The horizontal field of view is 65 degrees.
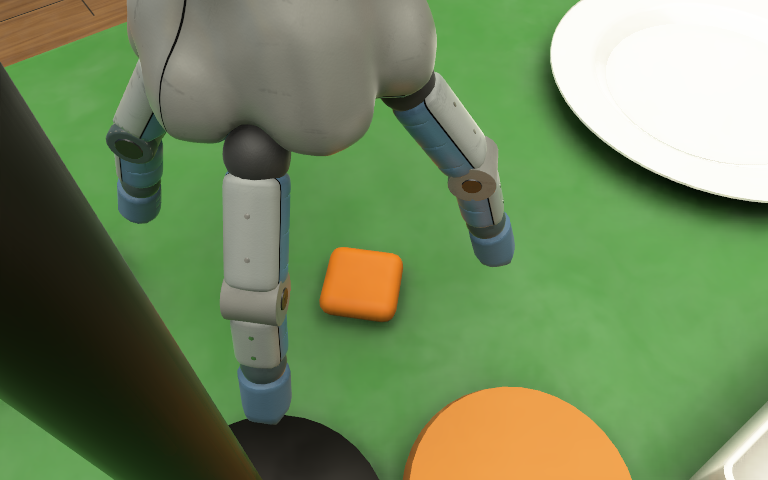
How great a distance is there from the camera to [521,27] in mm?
524

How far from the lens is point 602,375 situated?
0.337 m

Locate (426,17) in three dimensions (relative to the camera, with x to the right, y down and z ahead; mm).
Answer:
(15, -76, 204)

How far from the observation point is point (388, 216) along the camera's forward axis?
1.318ft

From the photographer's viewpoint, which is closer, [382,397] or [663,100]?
[382,397]

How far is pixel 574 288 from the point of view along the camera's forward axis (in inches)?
14.56

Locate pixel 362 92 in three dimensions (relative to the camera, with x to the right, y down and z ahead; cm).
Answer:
(-0.7, -4.6, 18.7)

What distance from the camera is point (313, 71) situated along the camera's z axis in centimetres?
17.5

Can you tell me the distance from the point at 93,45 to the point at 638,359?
485 mm

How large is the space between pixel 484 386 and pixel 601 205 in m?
0.159

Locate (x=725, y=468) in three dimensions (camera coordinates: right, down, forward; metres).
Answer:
(0.145, 0.097, 0.255)

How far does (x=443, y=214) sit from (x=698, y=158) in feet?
0.595

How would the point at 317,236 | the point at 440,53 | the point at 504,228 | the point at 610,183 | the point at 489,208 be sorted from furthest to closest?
the point at 440,53
the point at 610,183
the point at 317,236
the point at 504,228
the point at 489,208

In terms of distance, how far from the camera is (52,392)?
0.090m

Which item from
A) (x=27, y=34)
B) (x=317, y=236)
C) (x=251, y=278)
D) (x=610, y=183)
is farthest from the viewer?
(x=27, y=34)

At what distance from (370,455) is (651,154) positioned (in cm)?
27.5

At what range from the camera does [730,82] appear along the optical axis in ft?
1.560

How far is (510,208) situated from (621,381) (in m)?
0.132

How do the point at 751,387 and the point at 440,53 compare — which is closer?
the point at 751,387

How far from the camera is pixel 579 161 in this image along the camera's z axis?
17.00 inches

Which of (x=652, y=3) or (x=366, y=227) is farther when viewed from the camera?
(x=652, y=3)

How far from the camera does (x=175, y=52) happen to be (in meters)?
0.182

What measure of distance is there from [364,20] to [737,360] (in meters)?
0.295
